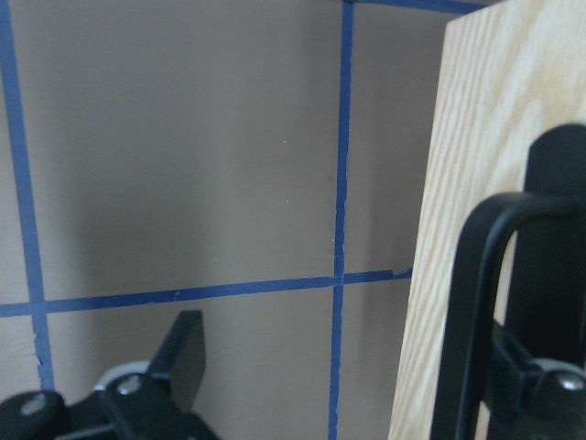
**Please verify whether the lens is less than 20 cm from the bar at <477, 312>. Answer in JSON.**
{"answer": true}

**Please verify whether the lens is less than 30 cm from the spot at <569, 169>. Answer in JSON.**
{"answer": true}

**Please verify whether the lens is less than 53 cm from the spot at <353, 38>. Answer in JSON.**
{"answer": true}

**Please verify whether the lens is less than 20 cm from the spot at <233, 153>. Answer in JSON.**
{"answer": false}

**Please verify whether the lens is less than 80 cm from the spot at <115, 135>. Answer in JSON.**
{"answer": true}

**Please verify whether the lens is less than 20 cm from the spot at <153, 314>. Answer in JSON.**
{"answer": false}

